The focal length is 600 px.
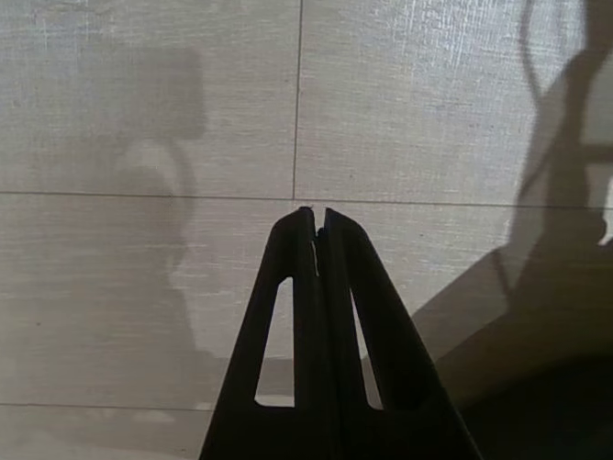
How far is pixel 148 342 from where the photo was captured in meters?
0.494

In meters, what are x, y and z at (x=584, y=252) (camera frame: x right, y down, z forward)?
(0.214, 0.018, 0.478)

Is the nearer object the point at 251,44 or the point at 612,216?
the point at 251,44

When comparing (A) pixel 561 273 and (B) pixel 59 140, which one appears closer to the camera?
(B) pixel 59 140

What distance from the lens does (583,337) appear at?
1.662 ft

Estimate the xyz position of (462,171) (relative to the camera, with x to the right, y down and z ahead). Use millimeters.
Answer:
(113, -43, 450)

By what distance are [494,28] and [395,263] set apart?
18.0 cm

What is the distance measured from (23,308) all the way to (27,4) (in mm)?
236

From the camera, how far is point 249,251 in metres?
0.465

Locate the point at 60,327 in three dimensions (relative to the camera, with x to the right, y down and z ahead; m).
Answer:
(-0.207, 0.081, 0.485)

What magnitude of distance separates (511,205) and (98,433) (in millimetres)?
406

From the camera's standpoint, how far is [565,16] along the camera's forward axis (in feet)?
1.354

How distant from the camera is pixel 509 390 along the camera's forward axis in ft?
1.700

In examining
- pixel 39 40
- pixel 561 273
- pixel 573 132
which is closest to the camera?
pixel 39 40

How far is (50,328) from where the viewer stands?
1.591 feet

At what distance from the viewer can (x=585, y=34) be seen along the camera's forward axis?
41.8cm

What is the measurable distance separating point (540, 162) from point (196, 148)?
9.84 inches

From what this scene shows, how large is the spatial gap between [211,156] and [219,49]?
7.5 centimetres

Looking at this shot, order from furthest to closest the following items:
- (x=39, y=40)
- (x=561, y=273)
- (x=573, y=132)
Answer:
1. (x=561, y=273)
2. (x=573, y=132)
3. (x=39, y=40)

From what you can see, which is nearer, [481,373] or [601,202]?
[601,202]

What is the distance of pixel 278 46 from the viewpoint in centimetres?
41.1

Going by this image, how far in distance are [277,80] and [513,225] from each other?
20.9 centimetres

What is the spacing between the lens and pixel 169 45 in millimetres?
408
